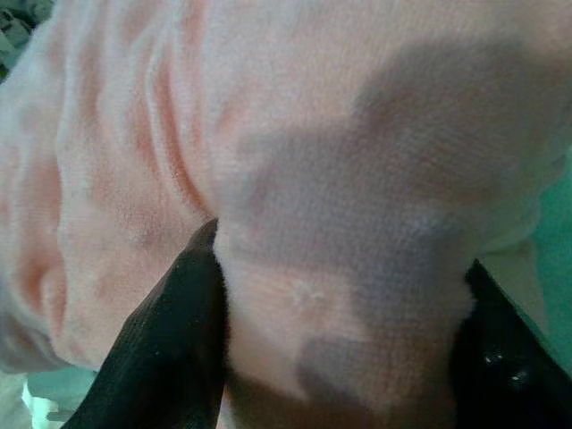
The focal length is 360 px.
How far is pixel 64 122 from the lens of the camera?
114 mm

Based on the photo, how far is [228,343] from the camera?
72 millimetres

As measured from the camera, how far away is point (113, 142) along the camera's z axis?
0.11 meters

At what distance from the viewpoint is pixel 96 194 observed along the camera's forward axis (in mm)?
106

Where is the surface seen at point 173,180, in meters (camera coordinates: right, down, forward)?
(-0.030, -0.009, 0.097)

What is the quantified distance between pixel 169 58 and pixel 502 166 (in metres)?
0.08

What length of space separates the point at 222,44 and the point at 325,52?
0.079 feet

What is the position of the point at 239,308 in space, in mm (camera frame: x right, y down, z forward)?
(-9, 18, 69)

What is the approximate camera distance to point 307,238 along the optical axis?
0.06 metres

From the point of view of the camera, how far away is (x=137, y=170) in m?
0.10

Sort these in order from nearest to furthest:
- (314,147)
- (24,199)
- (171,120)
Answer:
(314,147), (171,120), (24,199)

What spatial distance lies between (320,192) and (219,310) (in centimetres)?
3.0

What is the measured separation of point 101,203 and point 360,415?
3.44 inches

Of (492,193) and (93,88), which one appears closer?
(492,193)

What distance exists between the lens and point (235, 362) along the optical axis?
0.07 metres

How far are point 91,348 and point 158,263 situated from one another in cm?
3.4

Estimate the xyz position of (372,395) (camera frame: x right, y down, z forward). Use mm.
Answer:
(14, 30, 60)

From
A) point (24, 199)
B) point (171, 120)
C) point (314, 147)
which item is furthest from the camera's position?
point (24, 199)

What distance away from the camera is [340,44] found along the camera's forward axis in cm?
6.1

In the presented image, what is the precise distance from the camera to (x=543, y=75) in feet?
0.20

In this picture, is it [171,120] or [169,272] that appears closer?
[169,272]

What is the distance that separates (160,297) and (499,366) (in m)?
0.06

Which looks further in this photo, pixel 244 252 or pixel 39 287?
pixel 39 287
